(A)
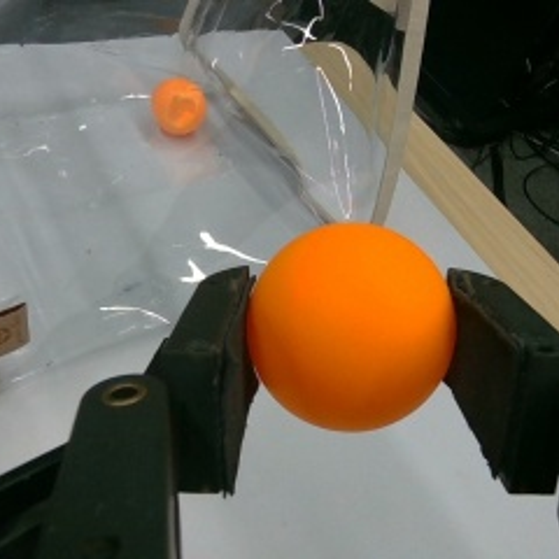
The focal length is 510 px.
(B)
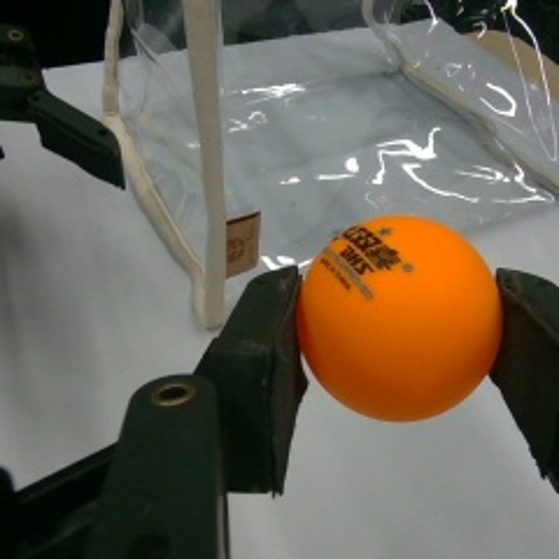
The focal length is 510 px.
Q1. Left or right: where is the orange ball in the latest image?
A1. right

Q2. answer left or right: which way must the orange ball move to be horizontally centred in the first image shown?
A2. right

